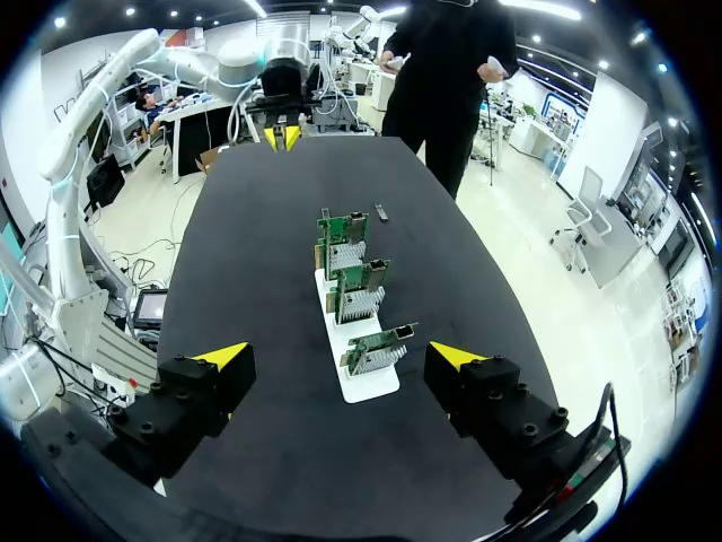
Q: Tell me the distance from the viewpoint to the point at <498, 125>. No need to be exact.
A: 219 centimeters
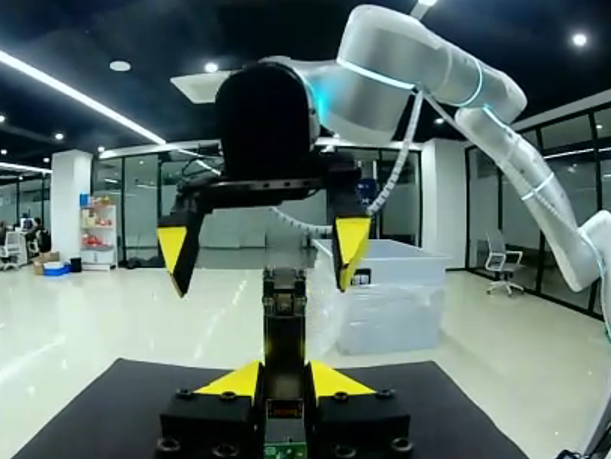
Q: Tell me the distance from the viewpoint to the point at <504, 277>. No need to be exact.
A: 461 centimeters
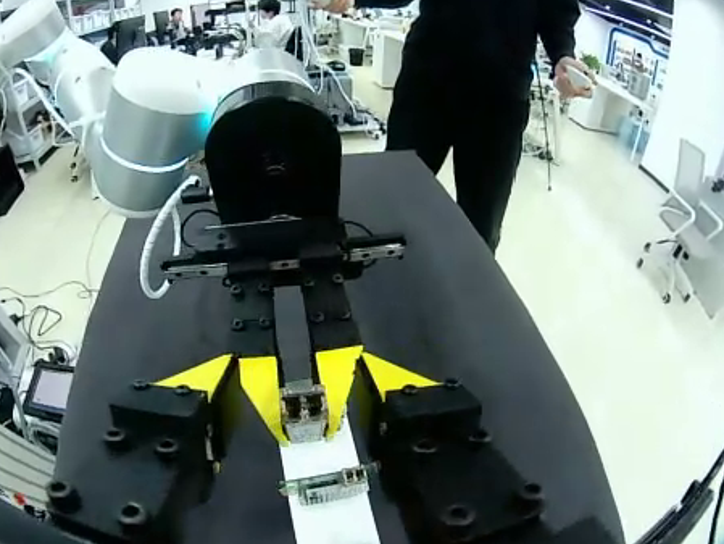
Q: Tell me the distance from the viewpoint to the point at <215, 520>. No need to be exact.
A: 26 centimeters
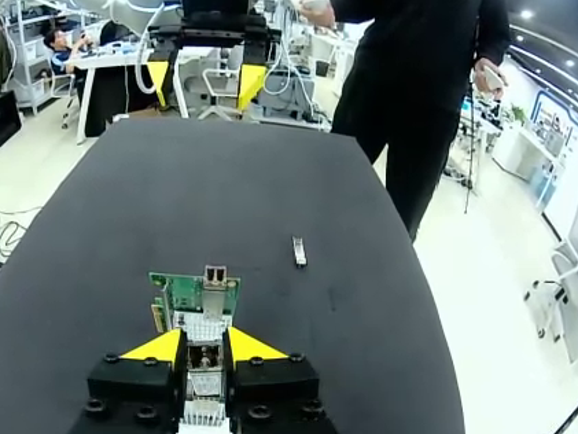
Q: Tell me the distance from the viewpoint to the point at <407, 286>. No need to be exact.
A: 42 centimeters
